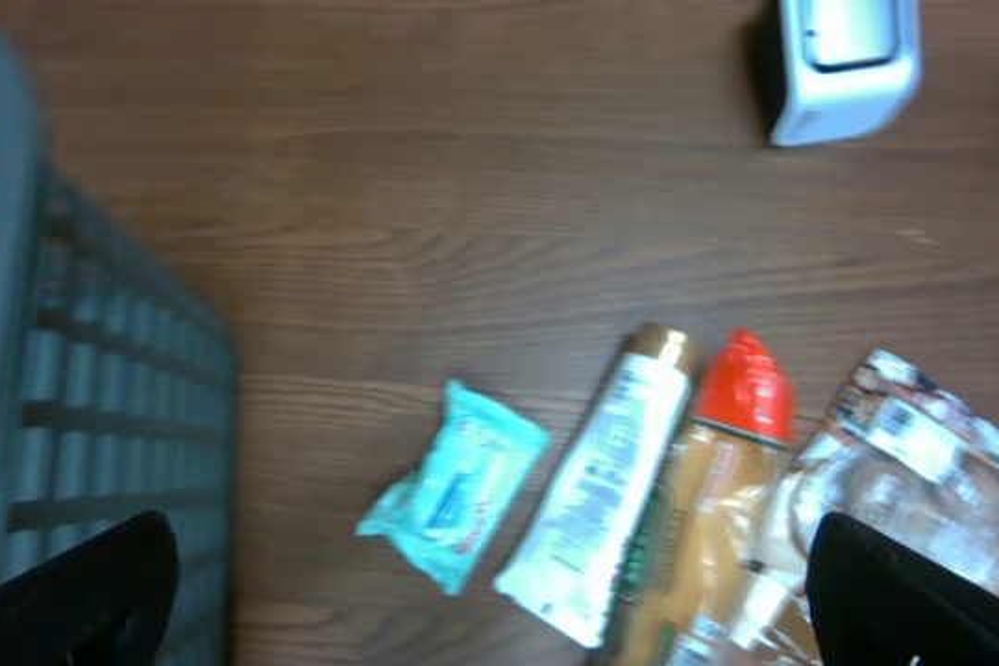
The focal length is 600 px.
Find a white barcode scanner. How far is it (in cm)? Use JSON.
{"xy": [840, 89], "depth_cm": 43.1}
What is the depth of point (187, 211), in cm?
49.3
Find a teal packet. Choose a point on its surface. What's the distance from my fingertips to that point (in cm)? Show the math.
Where the fingertips would meet: at (477, 547), depth ≈ 9.5 cm
Teal packet: at (437, 511), depth ≈ 40.4 cm
Ahead = object depth − fingertip depth = 40.4 − 9.5 = 30.9 cm
Right of the fingertips ≈ -3.0 cm
Down from the fingertips ≈ 8.5 cm
Straight-line distance = √(ahead² + right² + down²) = √(30.9² + (-3.0)² + 8.5²) = 32.2 cm
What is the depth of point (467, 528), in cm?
40.5
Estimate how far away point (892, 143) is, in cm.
48.4
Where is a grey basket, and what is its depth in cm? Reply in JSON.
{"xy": [63, 369], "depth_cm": 22.9}
